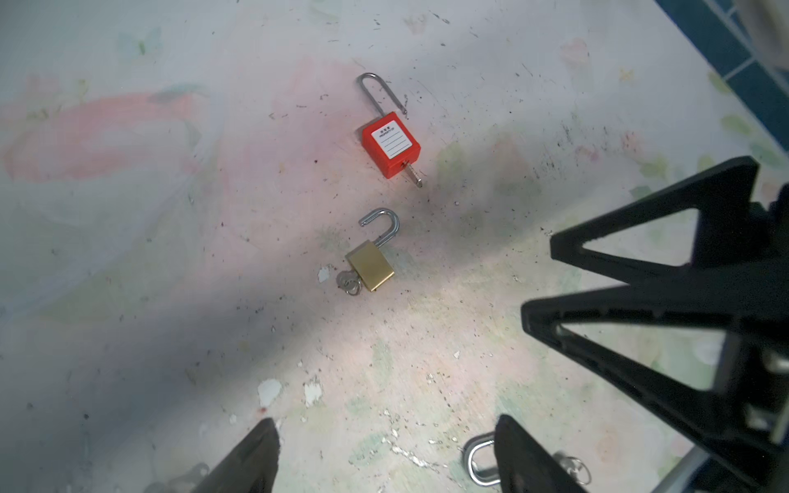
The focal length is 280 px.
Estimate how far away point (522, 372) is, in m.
0.25
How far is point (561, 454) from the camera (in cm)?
24.0
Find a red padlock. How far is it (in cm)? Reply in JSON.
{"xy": [393, 148], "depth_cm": 26.0}
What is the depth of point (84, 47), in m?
0.27
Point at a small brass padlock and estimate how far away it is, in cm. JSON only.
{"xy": [371, 266], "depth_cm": 24.6}
